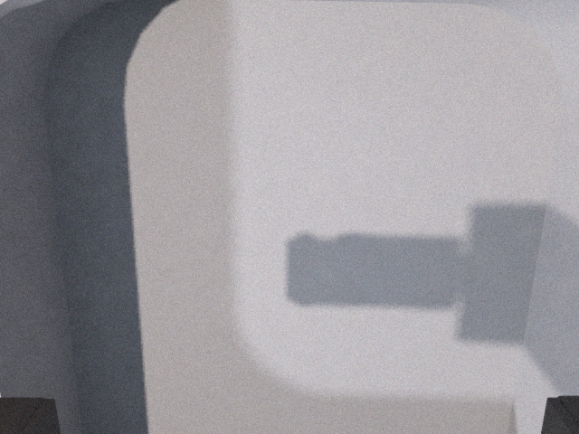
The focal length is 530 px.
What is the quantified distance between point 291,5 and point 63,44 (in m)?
0.071

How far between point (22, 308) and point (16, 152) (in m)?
0.047

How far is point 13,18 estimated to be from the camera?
0.420 feet

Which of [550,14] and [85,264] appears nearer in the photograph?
[550,14]

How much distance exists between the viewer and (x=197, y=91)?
0.167 metres

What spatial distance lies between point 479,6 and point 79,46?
0.123 metres

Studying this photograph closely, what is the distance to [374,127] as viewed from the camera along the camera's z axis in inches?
6.70

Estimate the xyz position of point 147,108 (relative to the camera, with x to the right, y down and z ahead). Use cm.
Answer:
(-4.5, -3.5, 16.9)

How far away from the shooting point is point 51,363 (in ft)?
0.586

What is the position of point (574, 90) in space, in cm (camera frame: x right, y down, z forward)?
(8.5, -3.8, 15.8)

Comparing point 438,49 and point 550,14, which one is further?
point 438,49

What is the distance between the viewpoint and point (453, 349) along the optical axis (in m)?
0.194

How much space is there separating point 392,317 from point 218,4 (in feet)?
0.395

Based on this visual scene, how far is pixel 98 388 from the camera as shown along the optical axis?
20.1 cm

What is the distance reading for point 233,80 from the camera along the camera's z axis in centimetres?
16.6

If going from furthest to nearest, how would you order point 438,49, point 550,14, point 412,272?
1. point 412,272
2. point 438,49
3. point 550,14

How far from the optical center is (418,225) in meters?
0.180
